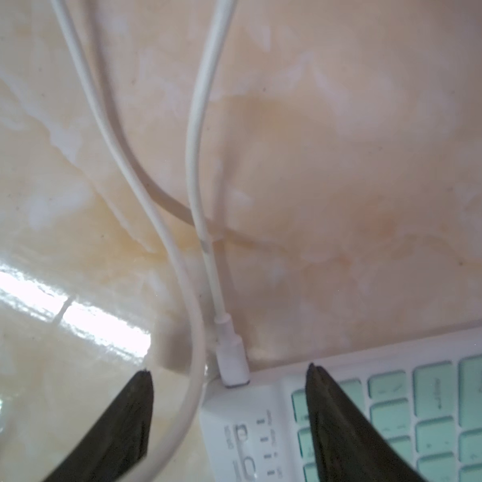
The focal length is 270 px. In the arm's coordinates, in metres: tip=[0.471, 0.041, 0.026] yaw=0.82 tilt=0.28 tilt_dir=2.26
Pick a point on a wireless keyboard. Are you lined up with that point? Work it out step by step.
Wireless keyboard: pixel (478, 400)
Where the gripper would land: (228, 366)
Error right in the picture: about 0.094 m
Error up in the picture: about -0.010 m
Picture right, in the arm's axes = (cos(yaw), sin(yaw)) = (cos(0.82), sin(0.82)) = (0.682, 0.731)
Picture up, in the arm's axes = (-sin(yaw), cos(yaw)) = (-0.731, 0.682)
Move = error right * picture right + error up * picture up = 0.094 * (0.682, 0.731) + (-0.010) * (-0.731, 0.682) = (0.071, 0.062) m
New position = tip + move = (0.471, 0.041) + (0.071, 0.062) = (0.542, 0.103) m
Length of the move = sqrt(0.071^2 + 0.062^2) = 0.094 m
Lined up (within 0.02 m)? 0.094 >= 0.02, so no
